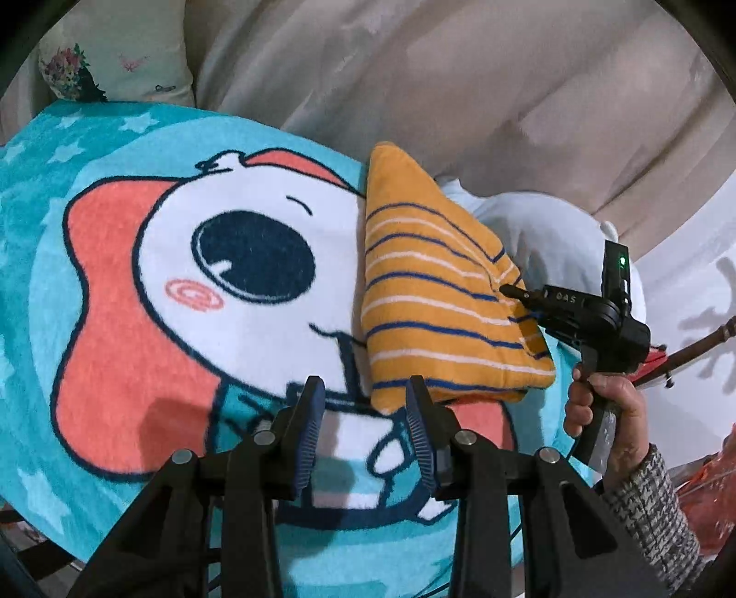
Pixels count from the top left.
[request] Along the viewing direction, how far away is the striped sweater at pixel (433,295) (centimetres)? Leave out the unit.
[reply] 22.1
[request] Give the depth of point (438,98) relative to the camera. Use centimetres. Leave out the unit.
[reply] 29.1
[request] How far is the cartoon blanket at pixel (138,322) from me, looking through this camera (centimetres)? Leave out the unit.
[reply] 15.8
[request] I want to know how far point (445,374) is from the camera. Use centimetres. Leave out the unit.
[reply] 20.0
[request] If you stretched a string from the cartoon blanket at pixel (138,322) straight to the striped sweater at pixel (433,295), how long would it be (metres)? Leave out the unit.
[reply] 0.231
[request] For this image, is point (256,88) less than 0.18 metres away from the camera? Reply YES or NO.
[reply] NO.
